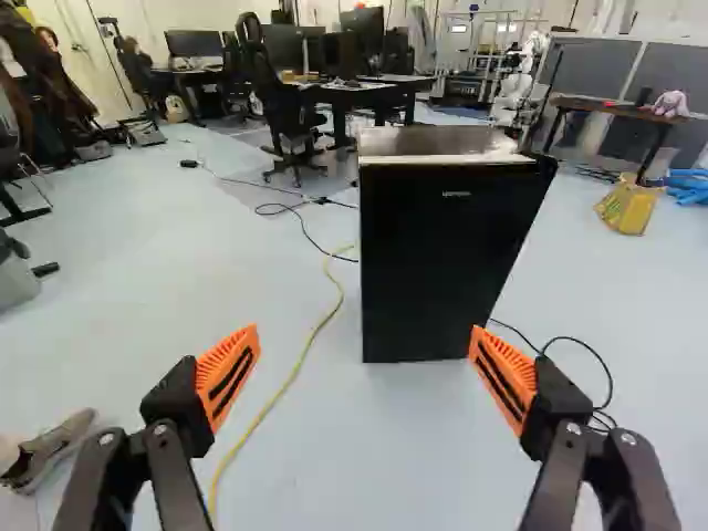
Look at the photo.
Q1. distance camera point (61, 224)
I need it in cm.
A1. about 201.4 cm

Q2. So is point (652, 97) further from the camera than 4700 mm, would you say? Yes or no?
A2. no

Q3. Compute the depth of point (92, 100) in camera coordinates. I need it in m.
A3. about 4.293 m

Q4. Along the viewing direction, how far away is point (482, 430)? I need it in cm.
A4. about 89.7 cm

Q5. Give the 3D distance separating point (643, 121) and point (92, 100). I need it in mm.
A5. about 7652 mm

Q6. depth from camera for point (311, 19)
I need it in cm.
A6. about 513.6 cm

